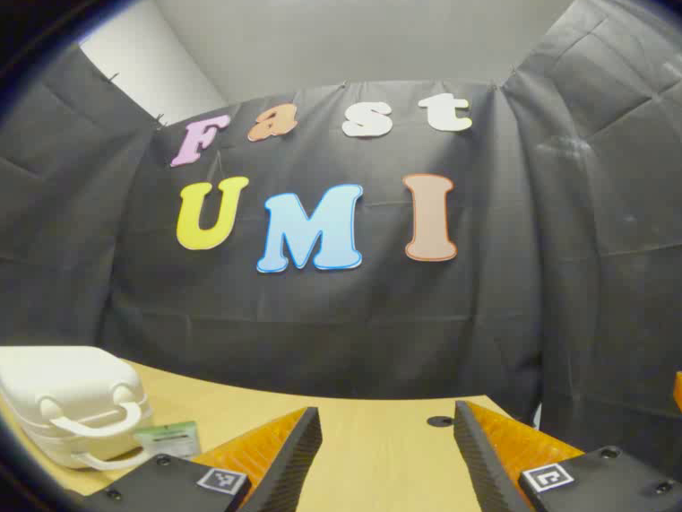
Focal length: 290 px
What distance separates the spot at (454, 101) from the camera?
Options: 140.3cm | 96.8cm | 46.0cm | 66.7cm
66.7cm
How much distance separates the camera from the spot at (437, 126)?
Options: 11.7cm | 37.1cm | 66.2cm | 20.8cm
66.2cm
What distance separates the spot at (324, 342) from the camera?
Options: 59.1cm | 120.3cm
59.1cm
Which is closest to the camera between the spot at (469, 246) and the spot at (188, 245)?
Options: the spot at (469, 246) | the spot at (188, 245)
the spot at (469, 246)
How far back from the lens is the spot at (373, 227)?
Options: 25.5cm | 16.3cm | 62.5cm | 39.9cm
62.5cm
Checking: how far is the spot at (254, 226) from my camera right now?
Options: 66.8cm | 101.4cm
66.8cm
